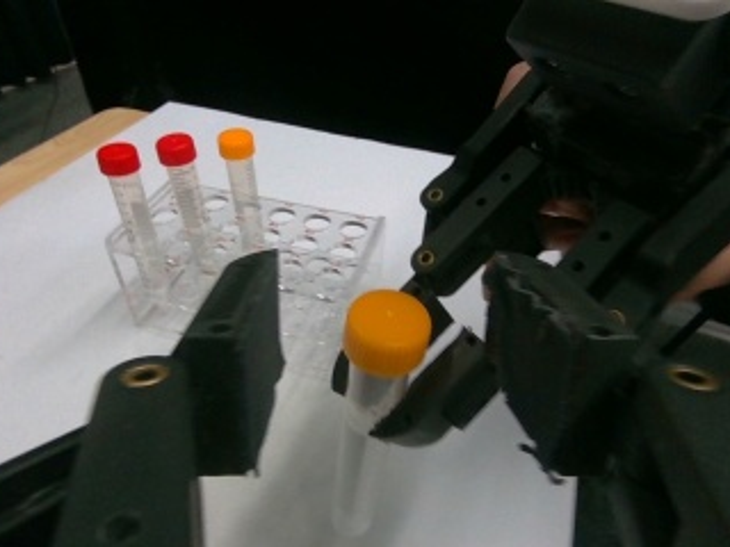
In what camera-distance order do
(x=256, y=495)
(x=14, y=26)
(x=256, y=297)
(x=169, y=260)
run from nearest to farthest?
(x=256, y=297)
(x=256, y=495)
(x=169, y=260)
(x=14, y=26)

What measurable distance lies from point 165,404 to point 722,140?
0.143 metres

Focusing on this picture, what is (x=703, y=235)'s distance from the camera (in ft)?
0.406

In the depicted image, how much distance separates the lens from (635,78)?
0.117 metres

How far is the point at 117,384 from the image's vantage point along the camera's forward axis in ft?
0.218

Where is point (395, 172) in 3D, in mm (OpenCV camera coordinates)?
(30, -101, 497)

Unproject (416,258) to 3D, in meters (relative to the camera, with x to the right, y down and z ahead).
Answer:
(0.016, -0.005, 0.163)

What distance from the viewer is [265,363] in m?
0.089

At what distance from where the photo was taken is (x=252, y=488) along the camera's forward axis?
254 mm

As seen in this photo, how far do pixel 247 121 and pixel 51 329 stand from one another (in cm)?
33.4

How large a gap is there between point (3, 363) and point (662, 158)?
0.366 meters

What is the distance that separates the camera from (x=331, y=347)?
29.4 cm

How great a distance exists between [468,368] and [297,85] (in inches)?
42.20

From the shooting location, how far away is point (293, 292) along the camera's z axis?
272mm

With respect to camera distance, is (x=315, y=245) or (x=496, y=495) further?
(x=315, y=245)

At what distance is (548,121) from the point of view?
0.154 m

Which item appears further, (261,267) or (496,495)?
(496,495)
